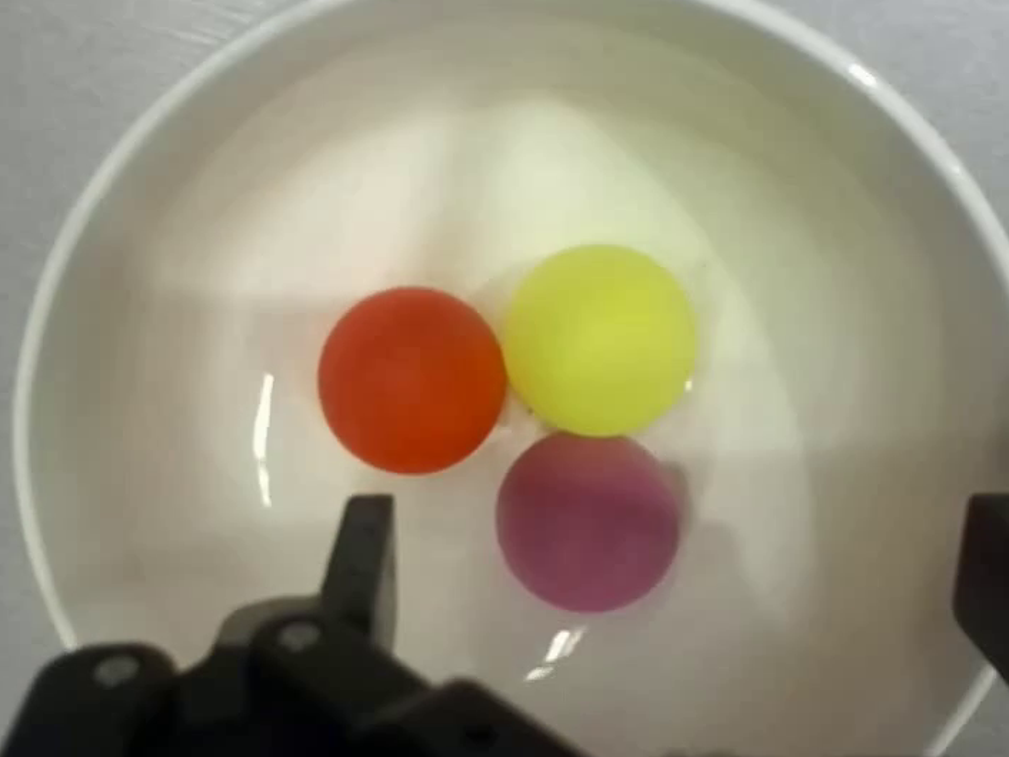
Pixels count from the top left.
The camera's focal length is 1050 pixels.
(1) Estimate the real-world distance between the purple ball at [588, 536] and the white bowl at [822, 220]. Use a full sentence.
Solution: The distance of the purple ball at [588, 536] from the white bowl is about 7.4 cm.
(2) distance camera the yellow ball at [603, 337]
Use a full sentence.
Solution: The distance from the camera to the yellow ball at [603, 337] is 19.9 cm.
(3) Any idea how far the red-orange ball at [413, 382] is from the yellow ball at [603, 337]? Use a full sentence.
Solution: In the real scene, the red-orange ball at [413, 382] and the yellow ball at [603, 337] are separated by 3.8 cm, point to point.
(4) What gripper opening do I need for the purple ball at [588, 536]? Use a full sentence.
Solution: The real width of the purple ball at [588, 536] is roughly 3.7 cm.
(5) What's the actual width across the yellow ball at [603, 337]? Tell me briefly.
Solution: For the yellow ball at [603, 337], the width is 3.9 cm.
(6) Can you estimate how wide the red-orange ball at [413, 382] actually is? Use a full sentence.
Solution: The true width of the red-orange ball at [413, 382] is 3.8 cm.
